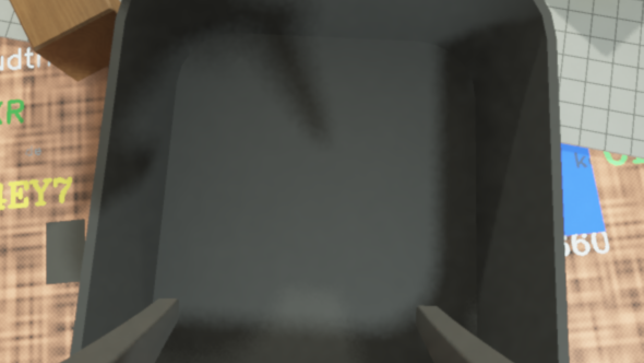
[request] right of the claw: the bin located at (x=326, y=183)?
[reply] Yes.
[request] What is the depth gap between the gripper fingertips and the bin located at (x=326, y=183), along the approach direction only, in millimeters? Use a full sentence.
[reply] The forward distance from the fingertips along the gripper's axis to the bin located at (x=326, y=183) is 93 millimeters.
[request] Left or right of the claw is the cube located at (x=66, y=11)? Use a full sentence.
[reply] To center on the cube located at (x=66, y=11), the arm must translate left.
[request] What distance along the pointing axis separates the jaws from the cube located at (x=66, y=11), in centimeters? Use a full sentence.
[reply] Along the tool axis, the cube located at (x=66, y=11) sits beyond the tool tip by 7.6 centimeters.
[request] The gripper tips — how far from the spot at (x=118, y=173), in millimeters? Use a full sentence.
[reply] The separation between the fingertips and the spot at (x=118, y=173) measures 88 millimeters.
